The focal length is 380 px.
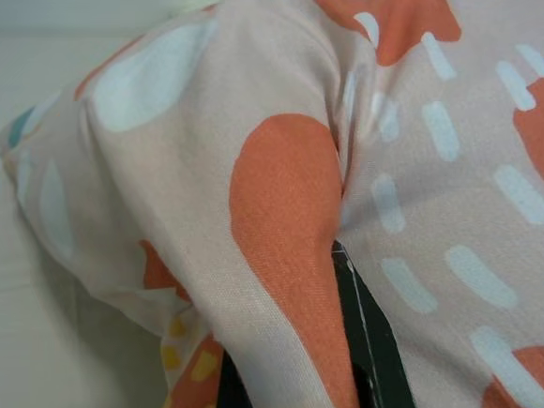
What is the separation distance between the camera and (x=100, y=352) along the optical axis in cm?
30.0

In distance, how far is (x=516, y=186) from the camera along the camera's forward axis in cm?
9.2

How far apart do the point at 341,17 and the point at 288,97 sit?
0.036m

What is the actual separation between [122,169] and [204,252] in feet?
0.092

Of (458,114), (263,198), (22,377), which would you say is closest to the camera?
(263,198)

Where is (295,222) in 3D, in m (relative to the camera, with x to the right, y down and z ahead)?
(0.005, 0.004, 0.073)

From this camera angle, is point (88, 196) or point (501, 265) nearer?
point (501, 265)

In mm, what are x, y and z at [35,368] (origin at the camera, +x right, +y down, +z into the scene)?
(-176, 122, 287)

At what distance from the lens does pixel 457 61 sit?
0.358 ft

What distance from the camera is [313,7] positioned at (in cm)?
11.7

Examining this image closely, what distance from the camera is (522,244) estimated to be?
0.087 metres

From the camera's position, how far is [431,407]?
0.256 ft

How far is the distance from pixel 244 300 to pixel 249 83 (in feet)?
0.176

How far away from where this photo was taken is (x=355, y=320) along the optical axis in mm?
76

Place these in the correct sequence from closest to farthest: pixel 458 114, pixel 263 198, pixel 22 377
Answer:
pixel 263 198 < pixel 458 114 < pixel 22 377

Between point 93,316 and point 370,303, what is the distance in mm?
299

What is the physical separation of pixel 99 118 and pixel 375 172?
0.068 meters

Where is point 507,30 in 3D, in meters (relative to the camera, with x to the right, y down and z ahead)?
(0.072, -0.053, 0.118)

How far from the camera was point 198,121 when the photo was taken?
8.4 cm

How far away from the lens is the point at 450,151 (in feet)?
0.321

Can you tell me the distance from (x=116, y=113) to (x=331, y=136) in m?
0.053

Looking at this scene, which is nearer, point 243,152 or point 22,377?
point 243,152

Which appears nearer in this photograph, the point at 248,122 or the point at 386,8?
the point at 248,122
